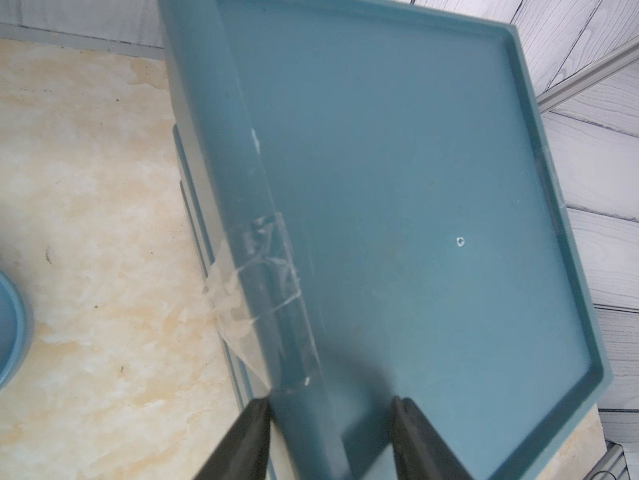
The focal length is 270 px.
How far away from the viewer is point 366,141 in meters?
0.11

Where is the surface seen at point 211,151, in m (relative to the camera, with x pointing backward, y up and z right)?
(-0.076, 0.023, -0.031)

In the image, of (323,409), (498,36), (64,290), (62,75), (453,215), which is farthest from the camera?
(62,75)

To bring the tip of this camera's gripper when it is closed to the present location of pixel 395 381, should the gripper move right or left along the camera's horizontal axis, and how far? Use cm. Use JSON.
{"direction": "right", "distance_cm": 2.9}

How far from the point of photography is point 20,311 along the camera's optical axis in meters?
0.18

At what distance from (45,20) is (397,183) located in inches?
14.03

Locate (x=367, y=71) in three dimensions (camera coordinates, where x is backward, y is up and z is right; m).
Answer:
(-0.115, 0.066, 0.020)

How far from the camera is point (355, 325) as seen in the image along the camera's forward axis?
9.5 centimetres

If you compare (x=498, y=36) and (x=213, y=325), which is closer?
(x=498, y=36)

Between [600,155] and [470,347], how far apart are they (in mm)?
679

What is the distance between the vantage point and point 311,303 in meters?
0.09

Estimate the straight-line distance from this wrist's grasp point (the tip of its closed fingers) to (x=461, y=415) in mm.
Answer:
63

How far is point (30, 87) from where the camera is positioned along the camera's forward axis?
237 millimetres

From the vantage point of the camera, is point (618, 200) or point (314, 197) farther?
point (618, 200)

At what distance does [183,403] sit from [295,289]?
25.0cm

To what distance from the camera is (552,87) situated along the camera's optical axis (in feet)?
1.91

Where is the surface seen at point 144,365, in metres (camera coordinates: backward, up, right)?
(-0.242, -0.108, -0.161)

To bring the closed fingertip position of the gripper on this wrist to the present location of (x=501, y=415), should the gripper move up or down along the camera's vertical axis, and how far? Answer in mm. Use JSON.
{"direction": "down", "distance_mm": 22}

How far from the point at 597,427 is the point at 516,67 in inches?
30.45

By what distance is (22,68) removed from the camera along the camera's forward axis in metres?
0.24

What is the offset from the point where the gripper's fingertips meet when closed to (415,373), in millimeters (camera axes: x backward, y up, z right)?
(-10, 4, 38)

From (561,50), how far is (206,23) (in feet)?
2.26

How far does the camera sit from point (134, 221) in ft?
0.83

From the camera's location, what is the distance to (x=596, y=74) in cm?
52.3

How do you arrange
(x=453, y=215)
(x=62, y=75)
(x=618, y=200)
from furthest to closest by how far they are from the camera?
(x=618, y=200) → (x=62, y=75) → (x=453, y=215)

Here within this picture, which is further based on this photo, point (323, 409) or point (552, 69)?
point (552, 69)

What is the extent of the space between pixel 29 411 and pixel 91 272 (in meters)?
0.11
